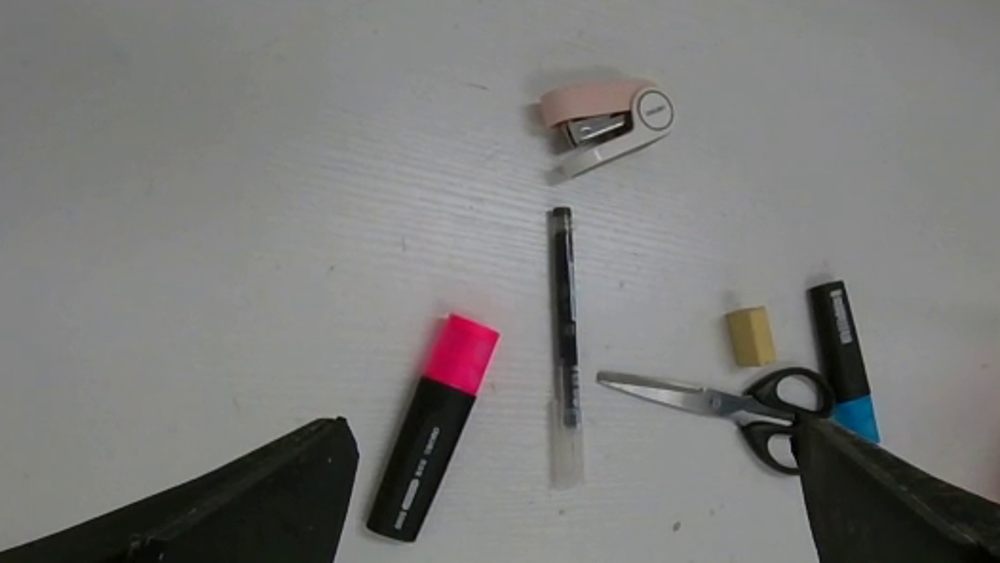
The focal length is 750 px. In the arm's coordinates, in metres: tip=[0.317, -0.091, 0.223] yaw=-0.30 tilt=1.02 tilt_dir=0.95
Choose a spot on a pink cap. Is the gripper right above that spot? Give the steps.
Pink cap: at (461, 352)
Going straight down, the gripper lands at: (381, 414)
Gap right in the picture ~ 0.033 m
Gap up in the picture ~ 0.028 m
Picture right, in the arm's axes = (cos(yaw), sin(yaw)) = (cos(-0.30), sin(-0.30)) = (0.955, -0.296)
Picture up, in the arm's axes = (-sin(yaw), cos(yaw)) = (0.296, 0.955)
Move = gap right * picture right + gap up * picture up = 0.033 * (0.955, -0.296) + 0.028 * (0.296, 0.955) = (0.040, 0.017) m
Target = tip + move = (0.317, -0.091) + (0.040, 0.017) = (0.357, -0.074) m
Distance to move = sqrt(0.040**2 + 0.017**2) = 0.043 m
Lined up (within 0.02 m)? 0.043 >= 0.02, so no
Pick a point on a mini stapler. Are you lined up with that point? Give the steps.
Mini stapler: at (605, 118)
Going straight down, the gripper lands at: (381, 414)
Gap right in the picture ~ 0.103 m
Gap up in the picture ~ 0.146 m
Picture right, in the arm's axes = (cos(yaw), sin(yaw)) = (cos(-0.30), sin(-0.30)) = (0.955, -0.296)
Picture up, in the arm's axes = (-sin(yaw), cos(yaw)) = (0.296, 0.955)
Move = gap right * picture right + gap up * picture up = 0.103 * (0.955, -0.296) + 0.146 * (0.296, 0.955) = (0.142, 0.109) m
Target = tip + move = (0.317, -0.091) + (0.142, 0.109) = (0.459, 0.018) m
Distance to move = sqrt(0.142**2 + 0.109**2) = 0.179 m
Lined up (within 0.02 m)? 0.179 >= 0.02, so no
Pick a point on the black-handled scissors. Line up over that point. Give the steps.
Black-handled scissors: at (765, 417)
Going straight down, the gripper lands at: (381, 414)
Gap right in the picture ~ 0.218 m
Gap up in the picture ~ -0.006 m
Picture right, in the arm's axes = (cos(yaw), sin(yaw)) = (cos(-0.30), sin(-0.30)) = (0.955, -0.296)
Picture up, in the arm's axes = (-sin(yaw), cos(yaw)) = (0.296, 0.955)
Move = gap right * picture right + gap up * picture up = 0.218 * (0.955, -0.296) + (-0.006) * (0.296, 0.955) = (0.206, -0.070) m
Target = tip + move = (0.317, -0.091) + (0.206, -0.070) = (0.523, -0.161) m
Distance to move = sqrt(0.206**2 + (-0.070)**2) = 0.218 m
Lined up to begin with (within 0.02 m)? 0.218 >= 0.02, so no
